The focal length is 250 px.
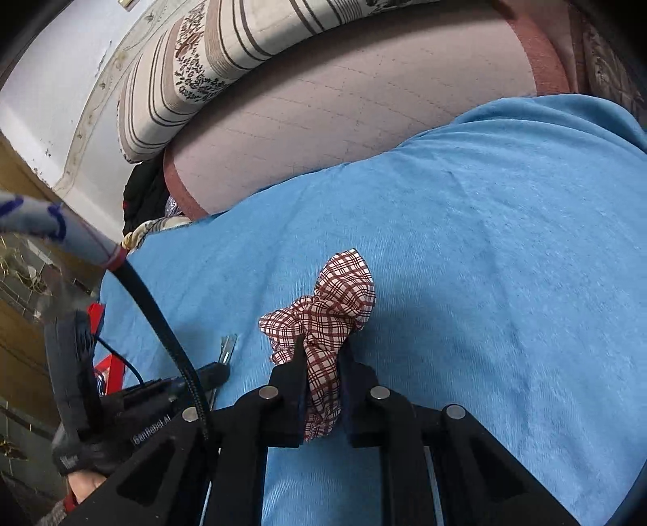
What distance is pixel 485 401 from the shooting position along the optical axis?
3.97 inches

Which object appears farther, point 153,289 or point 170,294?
point 153,289

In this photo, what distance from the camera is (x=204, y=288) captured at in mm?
299

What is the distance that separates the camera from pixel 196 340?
0.823ft

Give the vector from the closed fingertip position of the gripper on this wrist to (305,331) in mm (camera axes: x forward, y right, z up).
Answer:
(-19, -8, 13)

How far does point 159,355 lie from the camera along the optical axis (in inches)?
10.84

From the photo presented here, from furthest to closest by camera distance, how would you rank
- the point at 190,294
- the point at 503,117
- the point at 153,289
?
the point at 153,289
the point at 190,294
the point at 503,117

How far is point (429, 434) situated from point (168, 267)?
48.0cm

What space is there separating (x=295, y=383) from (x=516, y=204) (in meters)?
0.200

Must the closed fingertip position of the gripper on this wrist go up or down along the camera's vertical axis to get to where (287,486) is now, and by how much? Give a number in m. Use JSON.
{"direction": "down", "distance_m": 0.104}

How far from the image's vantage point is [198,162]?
0.370 metres

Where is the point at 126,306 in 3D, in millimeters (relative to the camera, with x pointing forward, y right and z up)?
(445, -447, -64)

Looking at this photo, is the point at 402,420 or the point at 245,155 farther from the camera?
the point at 245,155

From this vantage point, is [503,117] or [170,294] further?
[170,294]

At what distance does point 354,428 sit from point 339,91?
344mm

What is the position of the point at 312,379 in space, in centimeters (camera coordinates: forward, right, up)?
(9.6, -0.3, -4.1)

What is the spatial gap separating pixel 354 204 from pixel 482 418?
215 mm

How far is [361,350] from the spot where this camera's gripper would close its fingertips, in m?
0.040

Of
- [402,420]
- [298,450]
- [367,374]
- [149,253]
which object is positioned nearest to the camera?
[402,420]

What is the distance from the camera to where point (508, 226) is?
0.141 metres

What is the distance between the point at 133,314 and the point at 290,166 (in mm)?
410

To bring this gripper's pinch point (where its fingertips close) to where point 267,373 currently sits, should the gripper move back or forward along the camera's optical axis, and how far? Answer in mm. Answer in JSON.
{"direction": "forward", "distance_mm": 52}

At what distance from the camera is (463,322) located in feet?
0.429

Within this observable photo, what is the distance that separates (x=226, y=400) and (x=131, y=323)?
34.9 cm

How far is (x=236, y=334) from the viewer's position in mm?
223

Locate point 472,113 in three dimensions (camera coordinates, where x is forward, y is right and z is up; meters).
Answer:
(0.223, 0.198, 0.215)

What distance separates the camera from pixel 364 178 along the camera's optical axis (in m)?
0.264
